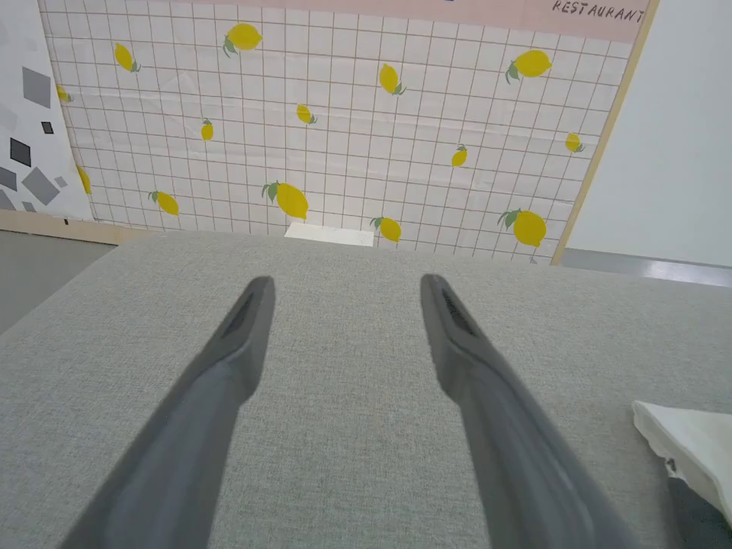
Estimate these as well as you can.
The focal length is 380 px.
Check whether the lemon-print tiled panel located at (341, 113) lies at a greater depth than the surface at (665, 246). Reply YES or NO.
NO.

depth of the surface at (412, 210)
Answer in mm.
The surface at (412, 210) sits about 956 mm away.

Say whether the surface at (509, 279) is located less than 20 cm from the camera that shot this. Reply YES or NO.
NO.

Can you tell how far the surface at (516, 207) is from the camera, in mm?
Around 937 mm.

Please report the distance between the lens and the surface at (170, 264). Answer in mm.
Estimated at 384 mm.

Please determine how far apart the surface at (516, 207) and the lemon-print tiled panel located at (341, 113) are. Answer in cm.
Close to 48 cm.

